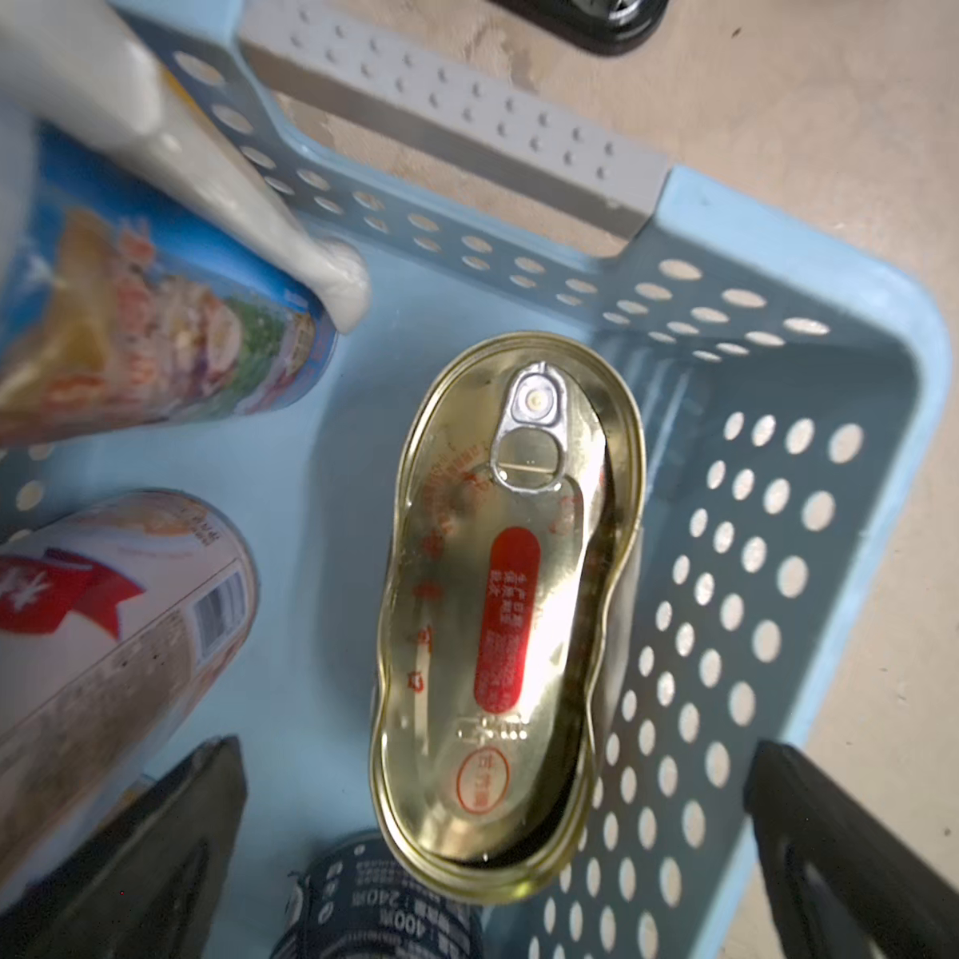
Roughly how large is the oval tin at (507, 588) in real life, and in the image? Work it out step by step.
True size ≈ 12.6 cm
Edge pixels: (471, 901), (538, 333)
Size in pixels = √((538 - 471)² + (901 - 333)²) = 572 px
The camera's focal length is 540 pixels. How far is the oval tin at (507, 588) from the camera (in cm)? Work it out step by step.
Depth = focal length · true size / size in pixels = 540 · 12.6 / 572 = 11.9 cm
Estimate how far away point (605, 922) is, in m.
0.148
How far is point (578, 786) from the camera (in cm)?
13.2
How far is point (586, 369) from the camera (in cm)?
12.6
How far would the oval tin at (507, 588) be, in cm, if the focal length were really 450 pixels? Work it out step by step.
Depth = focal length · true size / size in pixels = 450 · 12.6 / 572 = 9.9 cm
